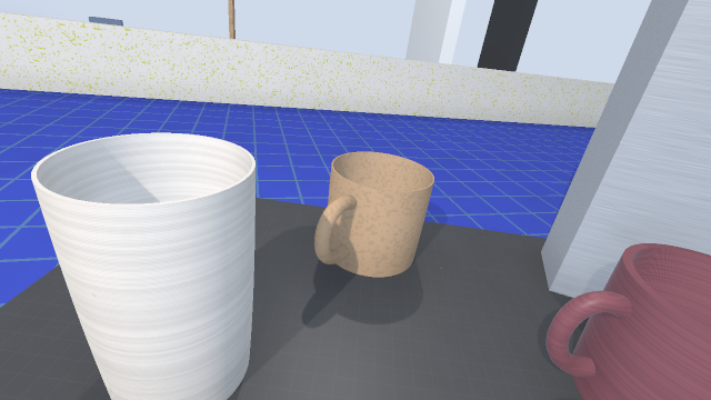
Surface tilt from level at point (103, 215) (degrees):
90
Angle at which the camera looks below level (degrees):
26
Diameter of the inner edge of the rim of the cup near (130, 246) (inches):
2.7
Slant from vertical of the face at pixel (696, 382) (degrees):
2
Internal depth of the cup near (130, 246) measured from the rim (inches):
4.3
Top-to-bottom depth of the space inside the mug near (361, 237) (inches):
2.6
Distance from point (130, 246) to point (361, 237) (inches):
6.2
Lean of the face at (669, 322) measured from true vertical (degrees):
1
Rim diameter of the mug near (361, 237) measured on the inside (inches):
2.9
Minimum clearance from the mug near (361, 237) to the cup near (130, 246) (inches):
2.0
